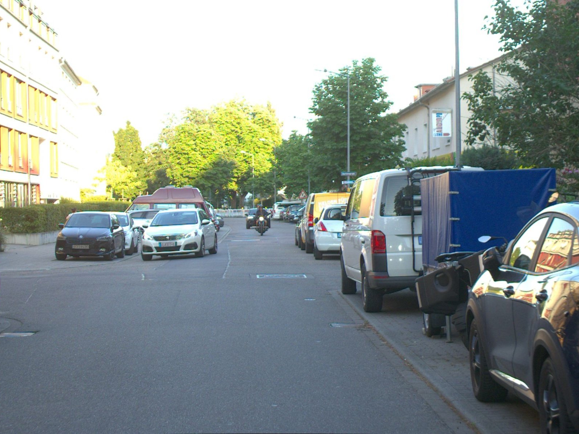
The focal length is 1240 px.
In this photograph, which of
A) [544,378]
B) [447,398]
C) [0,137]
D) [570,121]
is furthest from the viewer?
[0,137]

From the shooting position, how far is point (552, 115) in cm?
2285

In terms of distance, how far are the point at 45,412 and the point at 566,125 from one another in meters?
12.2

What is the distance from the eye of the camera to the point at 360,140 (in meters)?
68.0

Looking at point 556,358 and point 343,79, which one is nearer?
point 556,358

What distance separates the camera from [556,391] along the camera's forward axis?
697 cm

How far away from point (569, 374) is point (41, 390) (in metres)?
5.52

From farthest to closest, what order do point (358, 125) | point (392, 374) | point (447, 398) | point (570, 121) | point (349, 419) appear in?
point (358, 125)
point (570, 121)
point (392, 374)
point (447, 398)
point (349, 419)

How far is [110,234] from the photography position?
1454 inches

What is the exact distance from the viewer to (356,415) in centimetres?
917

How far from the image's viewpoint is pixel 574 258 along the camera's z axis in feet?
23.1

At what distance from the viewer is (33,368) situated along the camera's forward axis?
12.2 metres

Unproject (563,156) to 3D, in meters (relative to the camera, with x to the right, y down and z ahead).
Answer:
(4.76, -1.05, 21.64)

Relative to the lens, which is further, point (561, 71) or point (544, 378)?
point (561, 71)

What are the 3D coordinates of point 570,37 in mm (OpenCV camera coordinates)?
(4533, -2876, 20105)

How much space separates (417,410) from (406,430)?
0.88m

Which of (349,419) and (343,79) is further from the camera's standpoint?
(343,79)

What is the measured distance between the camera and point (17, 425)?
8.81 m

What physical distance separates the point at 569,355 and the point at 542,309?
73 cm

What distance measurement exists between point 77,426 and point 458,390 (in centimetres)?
334

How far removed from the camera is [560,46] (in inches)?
787

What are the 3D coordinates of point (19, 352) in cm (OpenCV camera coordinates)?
(-298, 148, 1362)

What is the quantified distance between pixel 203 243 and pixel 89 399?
85.2ft
